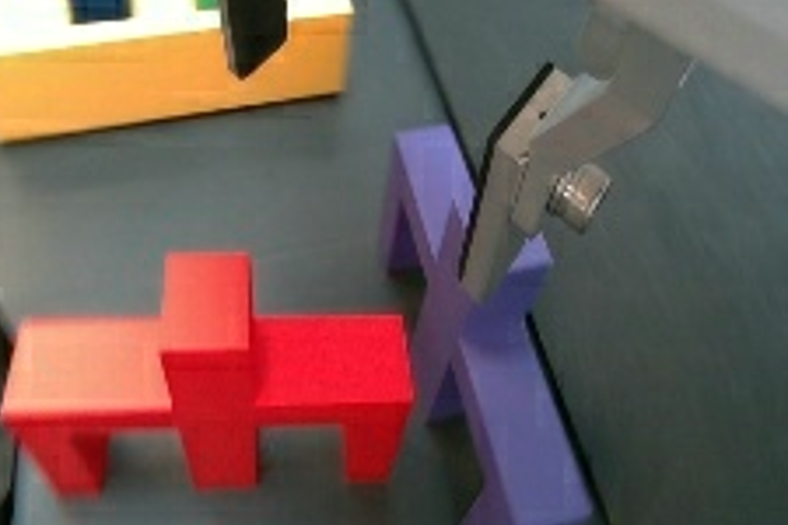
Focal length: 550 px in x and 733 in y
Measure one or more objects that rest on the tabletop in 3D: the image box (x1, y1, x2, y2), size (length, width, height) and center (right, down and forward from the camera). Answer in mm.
1. red plastic block: [0, 252, 413, 497], [154, 32, 100], [-72, 41, 222] mm

